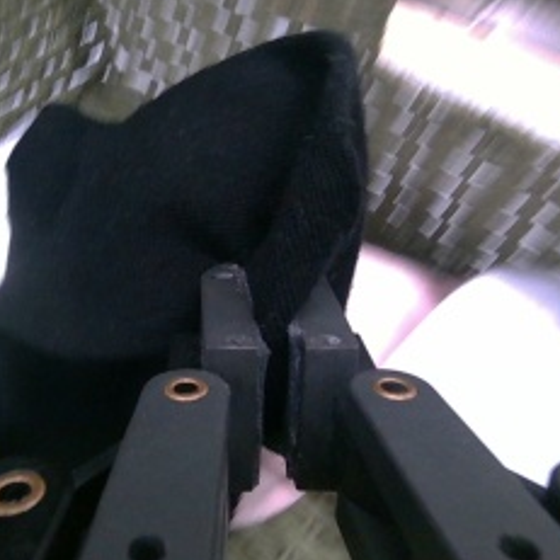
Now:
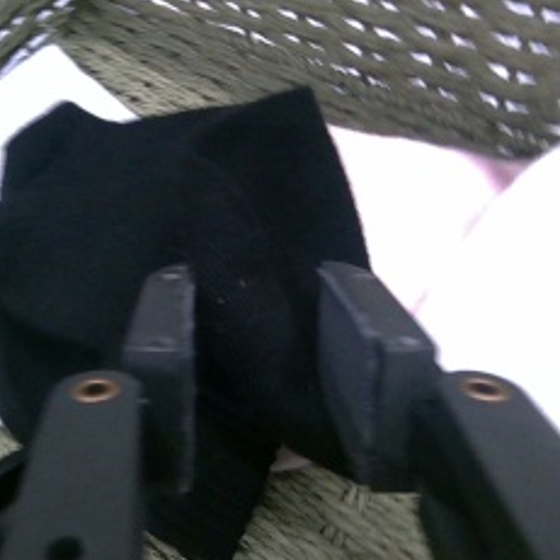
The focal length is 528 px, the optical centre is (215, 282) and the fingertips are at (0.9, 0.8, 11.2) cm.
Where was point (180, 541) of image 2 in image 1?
out of view
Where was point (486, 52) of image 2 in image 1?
[435, 179]
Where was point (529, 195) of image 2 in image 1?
[455, 311]
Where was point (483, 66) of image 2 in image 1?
[432, 190]
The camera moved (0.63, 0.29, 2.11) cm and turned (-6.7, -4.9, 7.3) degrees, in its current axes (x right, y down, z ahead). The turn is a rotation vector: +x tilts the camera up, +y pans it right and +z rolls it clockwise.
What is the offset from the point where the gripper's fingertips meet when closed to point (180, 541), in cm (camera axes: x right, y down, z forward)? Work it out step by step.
Same point in image 1: out of view, so can't triangulate
Depth ≈ 11.9 cm
Right of the camera = (x − centre x) × depth / focal length = (180 − 215) × 11.9 / 528 = -0.8 cm
Down from the camera = (y − centre y) × depth / focal length = (541 − 282) × 11.9 / 528 = 5.8 cm
From the fingertips = (right, down, depth) − fingertips = (-0.8, 5.8, 11.9) − (0.9, 0.8, 11.2) = (-1.7, 5.0, 0.7) cm
Between the fingers? no
